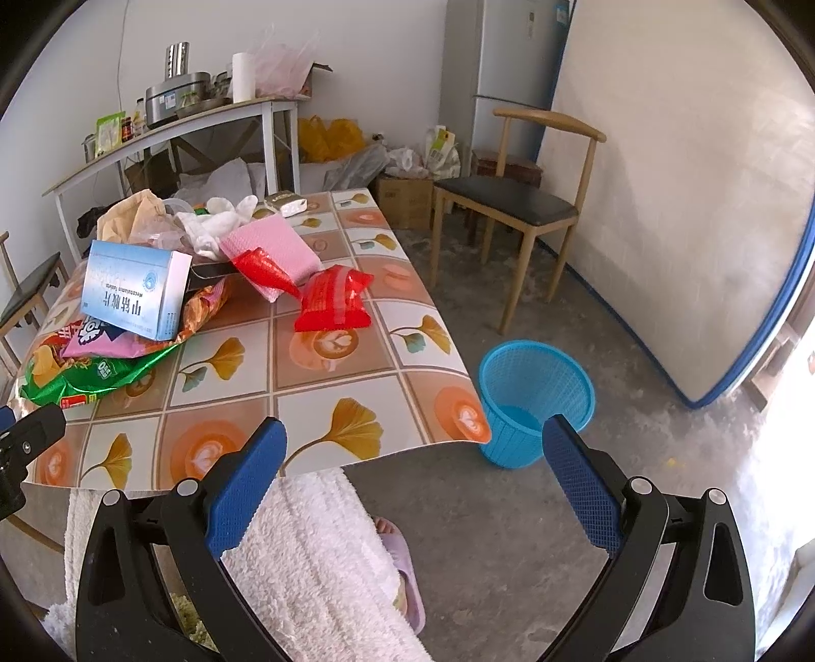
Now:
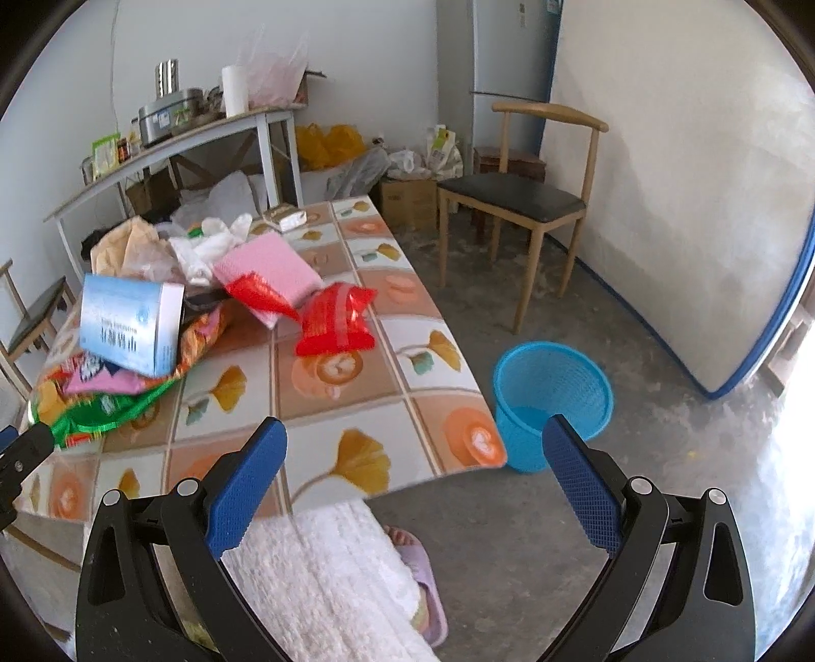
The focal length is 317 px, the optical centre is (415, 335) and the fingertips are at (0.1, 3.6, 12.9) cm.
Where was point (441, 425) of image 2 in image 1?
[431, 400]
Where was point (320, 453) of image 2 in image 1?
[315, 421]
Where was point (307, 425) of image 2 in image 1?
[303, 393]
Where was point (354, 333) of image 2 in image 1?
[352, 311]
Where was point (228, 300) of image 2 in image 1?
[232, 274]
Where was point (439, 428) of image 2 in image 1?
[429, 402]
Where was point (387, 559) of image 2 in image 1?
[370, 541]
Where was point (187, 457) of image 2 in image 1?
[182, 422]
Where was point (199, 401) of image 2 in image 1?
[197, 369]
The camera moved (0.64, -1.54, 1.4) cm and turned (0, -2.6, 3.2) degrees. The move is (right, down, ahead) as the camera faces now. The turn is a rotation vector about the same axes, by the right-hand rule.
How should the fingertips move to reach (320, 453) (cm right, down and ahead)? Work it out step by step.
Match in image 1: (315, 421)
Lens distortion: too large to triangulate
Estimated depth: about 18.3 cm
Right of the camera: about -6.0 cm
Down from the camera: about 7.4 cm
Offset = (right, down, depth) - fingertips = (-6.0, 7.4, 18.3) - (0.1, 3.6, 12.9) = (-6.1, 3.8, 5.4) cm
Would the fingertips close on that exact spot? no
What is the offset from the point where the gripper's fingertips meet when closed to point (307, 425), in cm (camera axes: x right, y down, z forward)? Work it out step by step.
Match in image 1: (303, 393)
Lens distortion: too large to triangulate
Estimated depth: about 19.8 cm
Right of the camera: about -7.3 cm
Down from the camera: about 6.1 cm
Offset = (right, down, depth) - fingertips = (-7.3, 6.1, 19.8) - (0.1, 3.6, 12.9) = (-7.4, 2.5, 6.9) cm
Would the fingertips close on that exact spot? no
